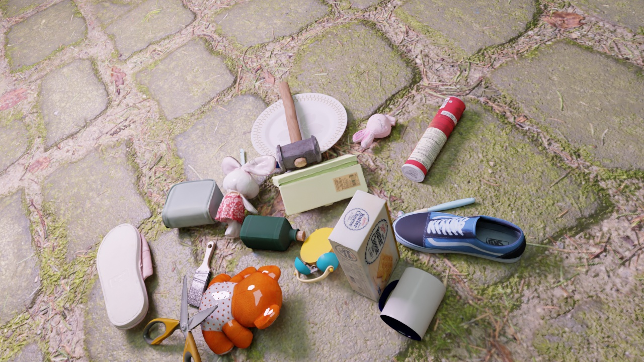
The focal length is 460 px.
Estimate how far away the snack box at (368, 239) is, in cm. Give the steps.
Edge pixels: (387, 204), (346, 277)
Real span across the line of sight ≈ 14.6 cm
Apparent span = sqrt((387 - 346)^2 + (277 - 204)^2) = 84 px
Depth = focal length * real span / apparent span = 460 * 14.6 / 84 = 80.0 cm
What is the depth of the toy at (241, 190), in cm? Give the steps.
Edge pixels: (247, 162), (238, 237)
Real span across the line of sight ≈ 16.9 cm
Apparent span = sqrt((247 - 238)^2 + (237 - 162)^2) = 76 px
Depth = focal length * real span / apparent span = 460 * 16.9 / 76 = 102.3 cm
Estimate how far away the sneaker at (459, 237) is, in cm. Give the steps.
Edge pixels: (393, 225), (525, 242)
Real span across the line of sight ≈ 24.5 cm
Apparent span = sqrt((525 - 393)^2 + (242 - 225)^2) = 133 px
Depth = focal length * real span / apparent span = 460 * 24.5 / 133 = 84.7 cm
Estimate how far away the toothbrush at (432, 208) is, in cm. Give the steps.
Edge pixels: (397, 215), (475, 200)
Real span across the line of sight ≈ 16.0 cm
Apparent span = sqrt((475 - 397)^2 + (215 - 200)^2) = 79 px
Depth = focal length * real span / apparent span = 460 * 16.0 / 79 = 93.2 cm
